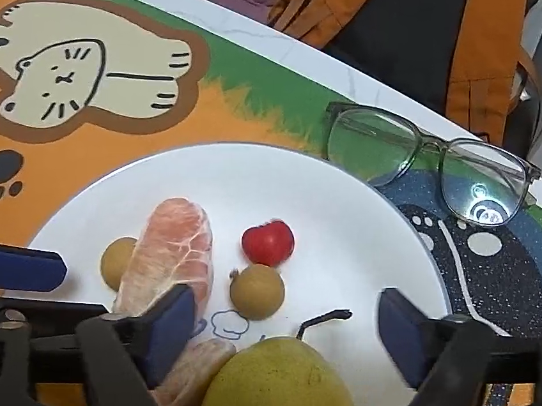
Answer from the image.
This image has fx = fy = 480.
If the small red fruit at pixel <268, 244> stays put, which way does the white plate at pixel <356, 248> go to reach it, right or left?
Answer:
Left
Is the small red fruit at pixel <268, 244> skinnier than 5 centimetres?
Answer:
Yes
